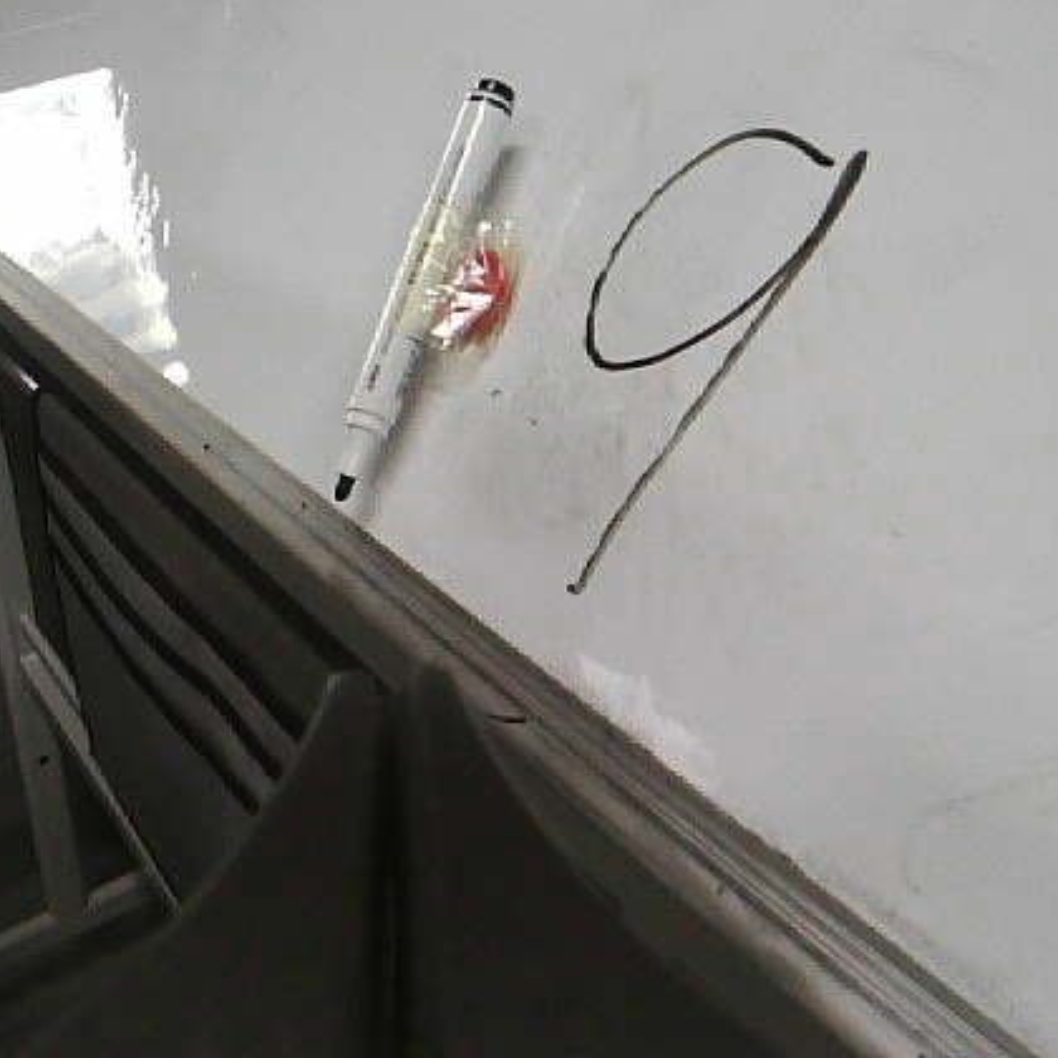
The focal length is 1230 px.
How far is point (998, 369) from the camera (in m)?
0.262
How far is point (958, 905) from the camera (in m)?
0.223
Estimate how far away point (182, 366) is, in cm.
47.8
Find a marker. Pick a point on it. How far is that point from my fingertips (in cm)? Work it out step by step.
Where the fingertips would meet: pixel (399, 762), depth ≈ 11.7 cm
Marker: pixel (374, 409), depth ≈ 35.7 cm
Ahead = object depth - fingertip depth = 35.7 - 11.7 = 24.0 cm
Right of the fingertips ≈ -0.6 cm
Down from the fingertips ≈ -3.7 cm
Total distance = √(ahead² + right² + down²) = √(24.0² + (-0.6)² + (-3.7)²) = 24.3 cm
